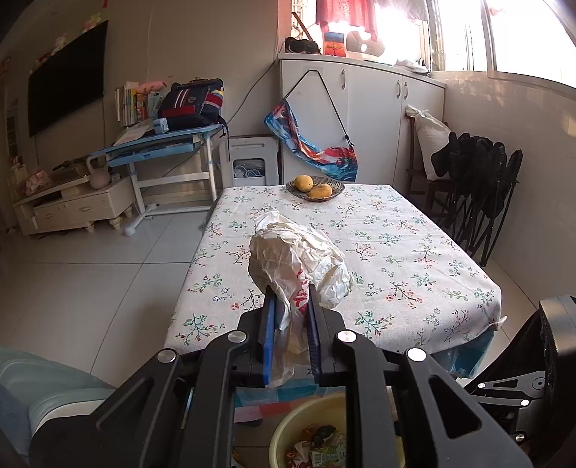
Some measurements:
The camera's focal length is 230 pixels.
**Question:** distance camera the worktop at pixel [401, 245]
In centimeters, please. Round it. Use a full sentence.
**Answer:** The camera sees the worktop at pixel [401, 245] at a depth of 39cm.

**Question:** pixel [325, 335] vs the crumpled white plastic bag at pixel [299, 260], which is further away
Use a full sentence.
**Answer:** In terms of distance to the camera, between pixel [325, 335] and the crumpled white plastic bag at pixel [299, 260] the larger belongs to the crumpled white plastic bag at pixel [299, 260].

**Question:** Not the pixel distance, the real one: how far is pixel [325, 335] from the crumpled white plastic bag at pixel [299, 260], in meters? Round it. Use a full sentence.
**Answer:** Between pixel [325, 335] and the crumpled white plastic bag at pixel [299, 260], the distance is 0.04m.

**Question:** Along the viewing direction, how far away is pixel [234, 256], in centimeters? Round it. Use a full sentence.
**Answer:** Along the camera's viewing axis, pixel [234, 256] is 37cm out.

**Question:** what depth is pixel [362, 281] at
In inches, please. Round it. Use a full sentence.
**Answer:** Seen from the camera, pixel [362, 281] lies at a depth of 12in.

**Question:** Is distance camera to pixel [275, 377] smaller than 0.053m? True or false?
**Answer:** false

